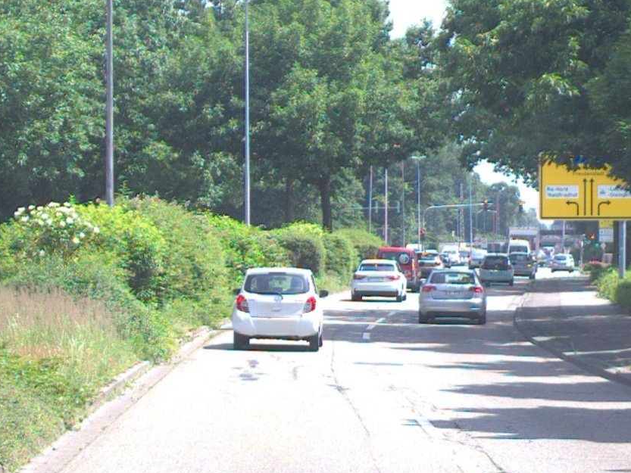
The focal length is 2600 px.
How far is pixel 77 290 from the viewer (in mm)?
39479

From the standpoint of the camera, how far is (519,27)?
57384 mm

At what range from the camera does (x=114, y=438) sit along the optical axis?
23.7 meters

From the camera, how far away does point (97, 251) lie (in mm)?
43754

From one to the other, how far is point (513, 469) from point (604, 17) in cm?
3336

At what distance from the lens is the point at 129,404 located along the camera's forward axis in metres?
29.2

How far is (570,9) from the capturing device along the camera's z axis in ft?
174

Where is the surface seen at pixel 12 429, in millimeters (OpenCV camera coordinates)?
(-2358, 1491, 20200)

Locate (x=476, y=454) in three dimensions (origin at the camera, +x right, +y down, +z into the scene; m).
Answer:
(1.44, 1.94, 23.19)

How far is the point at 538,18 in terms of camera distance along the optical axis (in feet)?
179

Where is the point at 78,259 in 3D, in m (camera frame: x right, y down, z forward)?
(-3.67, 0.34, 40.17)

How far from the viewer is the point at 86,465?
811 inches

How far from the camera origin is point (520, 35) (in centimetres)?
5527
